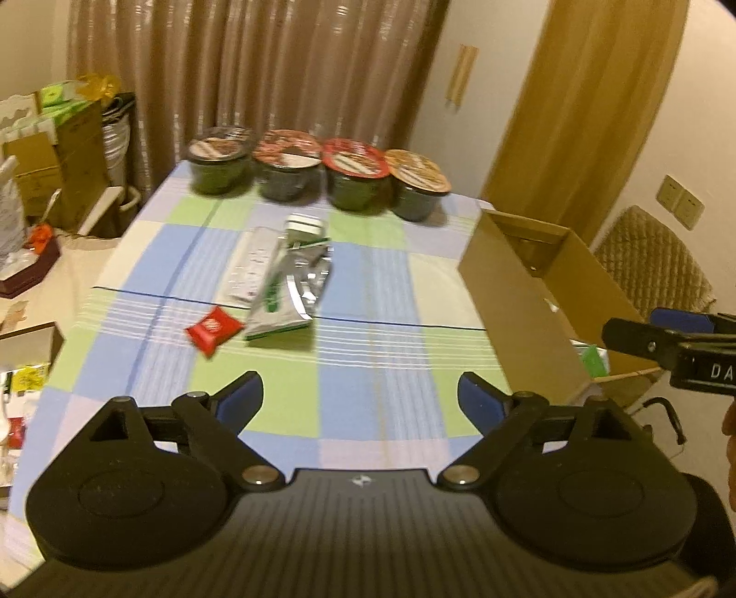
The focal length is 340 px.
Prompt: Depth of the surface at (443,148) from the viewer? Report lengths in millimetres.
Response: The depth is 1118 millimetres.

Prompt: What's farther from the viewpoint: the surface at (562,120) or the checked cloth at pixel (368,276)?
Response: The surface at (562,120) is more distant.

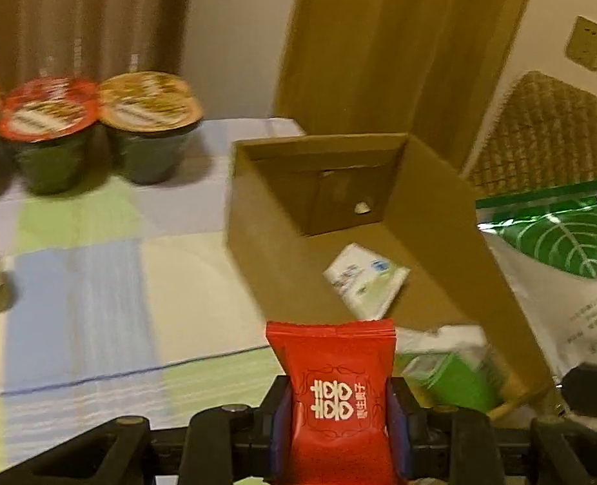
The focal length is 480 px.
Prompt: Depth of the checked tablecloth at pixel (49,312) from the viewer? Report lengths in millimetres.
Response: The depth is 406 millimetres.

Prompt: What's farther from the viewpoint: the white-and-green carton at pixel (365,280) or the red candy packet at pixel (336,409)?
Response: The white-and-green carton is more distant.

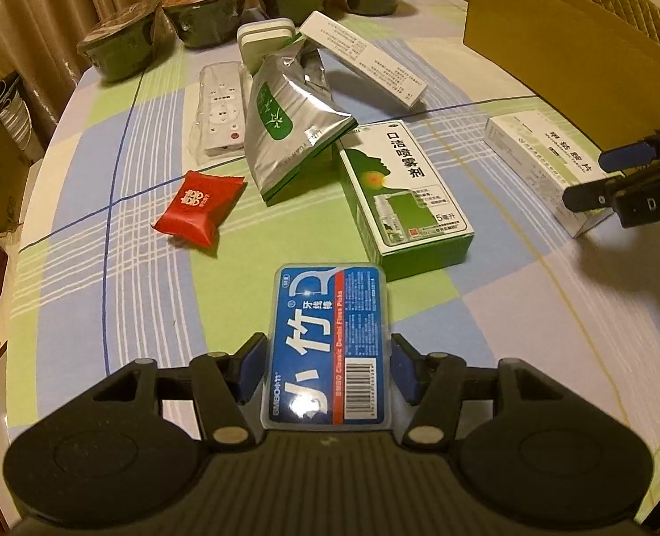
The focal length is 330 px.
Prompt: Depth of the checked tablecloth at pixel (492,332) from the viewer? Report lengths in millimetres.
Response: The depth is 172 millimetres.

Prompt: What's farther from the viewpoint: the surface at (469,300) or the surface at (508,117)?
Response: The surface at (508,117) is more distant.

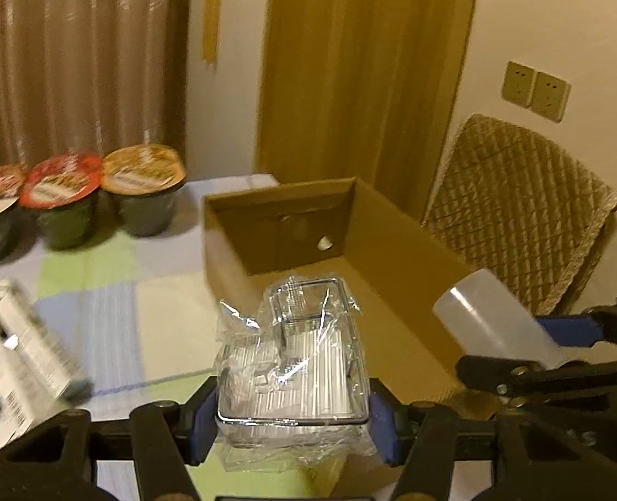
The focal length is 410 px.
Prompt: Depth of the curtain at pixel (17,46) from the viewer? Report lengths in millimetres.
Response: The depth is 1035 millimetres.

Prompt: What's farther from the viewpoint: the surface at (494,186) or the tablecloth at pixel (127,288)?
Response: The surface at (494,186) is more distant.

